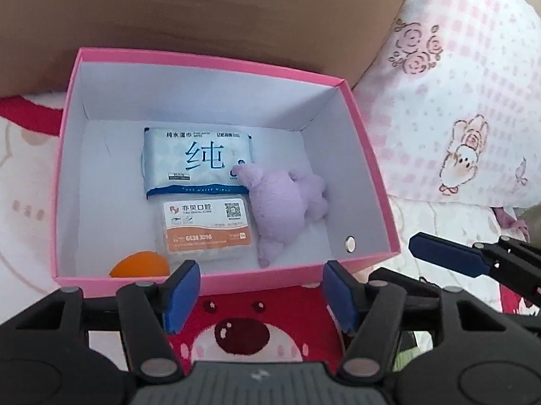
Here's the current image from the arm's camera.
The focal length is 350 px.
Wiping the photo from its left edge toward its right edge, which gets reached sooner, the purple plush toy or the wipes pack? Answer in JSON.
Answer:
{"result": "the wipes pack"}
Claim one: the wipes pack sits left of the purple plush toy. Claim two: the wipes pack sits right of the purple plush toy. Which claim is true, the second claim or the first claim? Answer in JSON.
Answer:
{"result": "the first claim"}
